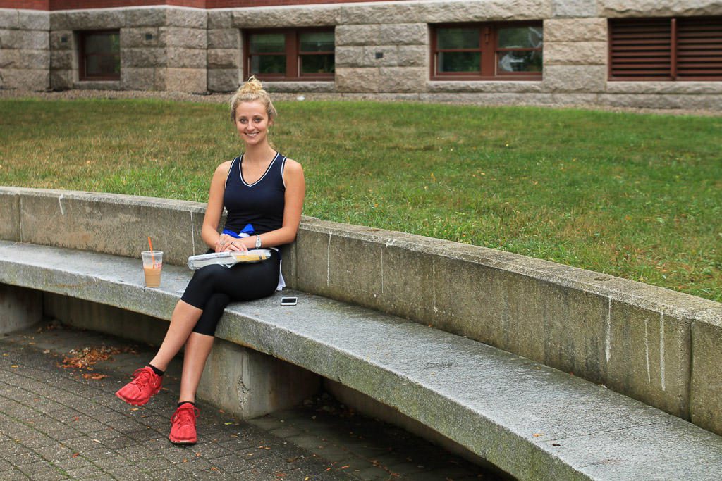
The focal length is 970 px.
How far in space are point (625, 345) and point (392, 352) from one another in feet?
3.89

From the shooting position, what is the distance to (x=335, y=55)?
2134cm

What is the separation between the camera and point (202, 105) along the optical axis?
53.8 ft

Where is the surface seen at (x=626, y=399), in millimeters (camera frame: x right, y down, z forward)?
(1094, 657, 4016)

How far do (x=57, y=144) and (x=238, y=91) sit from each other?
5726 mm

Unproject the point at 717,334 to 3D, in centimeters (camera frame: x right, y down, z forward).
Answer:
(130, 35, 357)

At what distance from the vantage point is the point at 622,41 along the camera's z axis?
19031 mm

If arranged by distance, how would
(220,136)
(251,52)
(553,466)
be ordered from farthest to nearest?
(251,52)
(220,136)
(553,466)

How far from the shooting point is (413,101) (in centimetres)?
1839

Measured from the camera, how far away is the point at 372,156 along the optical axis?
406 inches

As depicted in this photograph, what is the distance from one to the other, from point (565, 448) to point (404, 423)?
201 centimetres

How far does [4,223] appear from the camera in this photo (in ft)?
25.7

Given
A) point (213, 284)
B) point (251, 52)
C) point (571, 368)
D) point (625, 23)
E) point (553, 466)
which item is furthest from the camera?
point (251, 52)

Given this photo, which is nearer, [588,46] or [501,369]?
[501,369]

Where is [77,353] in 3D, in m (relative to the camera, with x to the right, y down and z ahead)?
(-2.02, 0.80, 6.94)

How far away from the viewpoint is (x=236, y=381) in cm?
565

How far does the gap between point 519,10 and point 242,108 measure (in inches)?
576

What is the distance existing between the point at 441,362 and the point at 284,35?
61.2 feet

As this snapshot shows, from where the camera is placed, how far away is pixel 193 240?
657 cm

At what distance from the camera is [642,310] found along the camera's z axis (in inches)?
154

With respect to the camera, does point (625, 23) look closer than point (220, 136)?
No

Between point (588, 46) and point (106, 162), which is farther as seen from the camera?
point (588, 46)

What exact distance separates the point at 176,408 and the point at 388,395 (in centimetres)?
182
